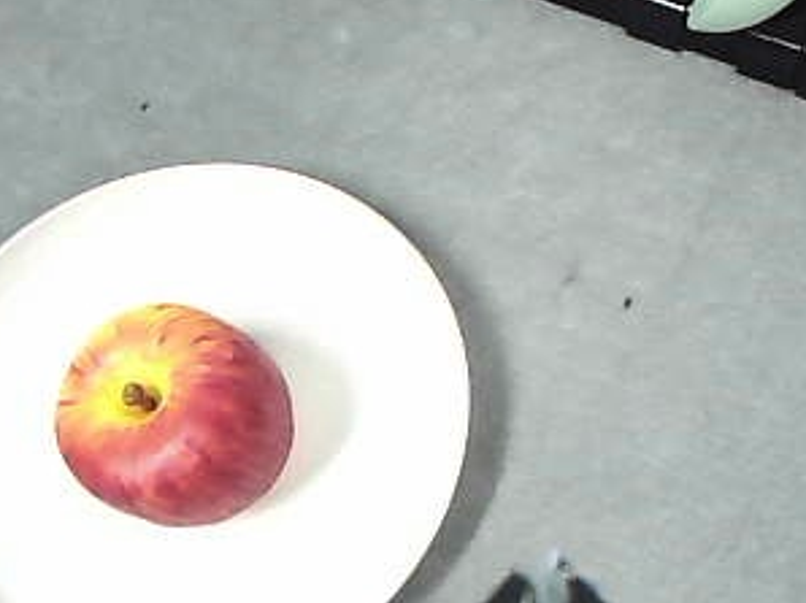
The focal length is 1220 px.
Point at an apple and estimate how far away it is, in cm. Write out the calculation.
Position in the image: (171, 415)
Edge pixels: (70, 365), (278, 469)
Apparent span = sqrt((278 - 70)^2 + (469 - 365)^2) = 233 px
Actual span: about 7.3 cm
Distance = focal length * actual span / apparent span = 1220 * 7.3 / 233 = 38.2 cm
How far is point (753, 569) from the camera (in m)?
0.422
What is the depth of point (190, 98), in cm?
50.6
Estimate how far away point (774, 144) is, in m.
0.485
